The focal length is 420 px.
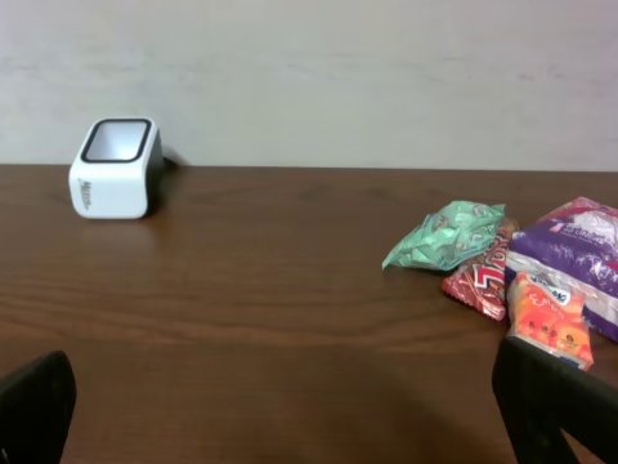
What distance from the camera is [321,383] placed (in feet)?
0.97

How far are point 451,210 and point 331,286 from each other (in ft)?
0.46

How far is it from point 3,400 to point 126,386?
241 millimetres

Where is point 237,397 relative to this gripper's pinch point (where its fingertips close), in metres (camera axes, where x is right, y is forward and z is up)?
(-0.041, 0.186, -0.078)

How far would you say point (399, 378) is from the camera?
302mm

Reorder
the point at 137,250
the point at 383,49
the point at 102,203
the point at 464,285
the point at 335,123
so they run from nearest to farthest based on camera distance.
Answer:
the point at 464,285, the point at 137,250, the point at 102,203, the point at 383,49, the point at 335,123

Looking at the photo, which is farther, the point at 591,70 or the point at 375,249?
the point at 591,70

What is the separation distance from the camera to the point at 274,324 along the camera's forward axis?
1.123 feet

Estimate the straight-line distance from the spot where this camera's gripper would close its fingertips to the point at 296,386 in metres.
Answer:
0.21

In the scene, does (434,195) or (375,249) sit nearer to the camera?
(375,249)

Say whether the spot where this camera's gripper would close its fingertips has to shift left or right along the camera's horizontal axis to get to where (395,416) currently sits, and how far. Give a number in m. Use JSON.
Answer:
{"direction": "right", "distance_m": 0.064}

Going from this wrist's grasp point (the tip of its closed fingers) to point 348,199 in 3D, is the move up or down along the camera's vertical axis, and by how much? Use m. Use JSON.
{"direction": "up", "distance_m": 0.076}

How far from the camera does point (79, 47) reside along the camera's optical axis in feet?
1.74

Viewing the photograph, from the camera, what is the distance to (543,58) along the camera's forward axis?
552 mm

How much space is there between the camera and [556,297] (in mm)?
337

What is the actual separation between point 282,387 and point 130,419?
10.2cm

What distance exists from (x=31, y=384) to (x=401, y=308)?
0.32m

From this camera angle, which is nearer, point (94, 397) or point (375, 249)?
point (94, 397)

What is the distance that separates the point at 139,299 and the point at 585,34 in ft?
1.98

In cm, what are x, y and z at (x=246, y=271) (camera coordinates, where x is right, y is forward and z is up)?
(-6.1, 40.1, -3.8)

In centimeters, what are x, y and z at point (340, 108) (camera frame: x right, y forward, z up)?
(4.2, 57.8, 16.9)

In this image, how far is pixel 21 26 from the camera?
0.51 metres

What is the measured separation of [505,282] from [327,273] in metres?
0.15

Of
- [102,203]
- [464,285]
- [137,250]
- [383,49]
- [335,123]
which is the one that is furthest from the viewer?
[335,123]

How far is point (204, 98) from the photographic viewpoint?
566 millimetres

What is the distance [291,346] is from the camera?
0.32 metres

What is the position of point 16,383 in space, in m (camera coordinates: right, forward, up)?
(-0.055, 0.074, -0.028)
